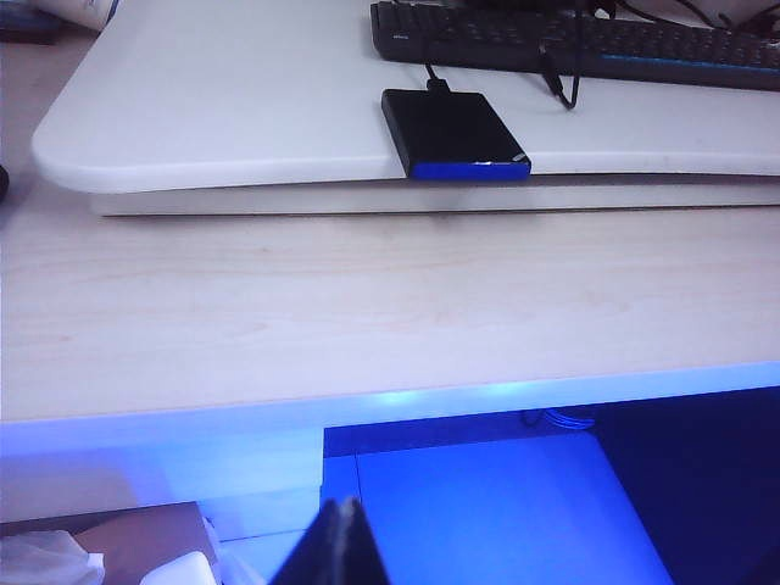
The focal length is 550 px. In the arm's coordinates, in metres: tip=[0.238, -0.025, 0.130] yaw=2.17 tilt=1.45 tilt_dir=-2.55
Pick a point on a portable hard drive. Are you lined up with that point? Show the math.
Portable hard drive: at (453, 135)
Going straight down, the gripper lands: below the picture
Gap right in the picture ≈ 0.045 m
Gap up in the picture ≈ 0.307 m
Picture right, in the arm's axes = (cos(yaw), sin(yaw)) = (cos(2.17), sin(2.17)) = (-0.564, 0.826)
Picture up, in the arm's axes = (-sin(yaw), cos(yaw)) = (-0.826, -0.564)
Move = gap right × picture right + gap up × picture up = 0.045 × (-0.564, 0.826) + 0.307 × (-0.826, -0.564) = (-0.279, -0.136) m
Target = tip + move = (0.238, -0.025) + (-0.279, -0.136) = (-0.041, -0.161) m
Distance to move = √((-0.279)² + (-0.136)²) = 0.310 m
Lined up (within 0.02 m)? 0.310 ≥ 0.02, so no
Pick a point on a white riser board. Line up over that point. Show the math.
White riser board: at (221, 110)
Going straight down, the gripper lands: below the picture
Gap right in the picture ≈ -0.117 m
Gap up in the picture ≈ 0.333 m
Picture right, in the arm's axes = (cos(yaw), sin(yaw)) = (cos(2.17), sin(2.17)) = (-0.564, 0.826)
Picture up, in the arm's axes = (-sin(yaw), cos(yaw)) = (-0.826, -0.564)
Move = gap right × picture right + gap up × picture up = -0.117 × (-0.564, 0.826) + 0.333 × (-0.826, -0.564) = (-0.209, -0.284) m
Target = tip + move = (0.238, -0.025) + (-0.209, -0.284) = (0.029, -0.309) m
Distance to move = √((-0.209)² + (-0.284)²) = 0.353 m
Lined up before the move (within 0.02 m)? 0.353 ≥ 0.02, so no
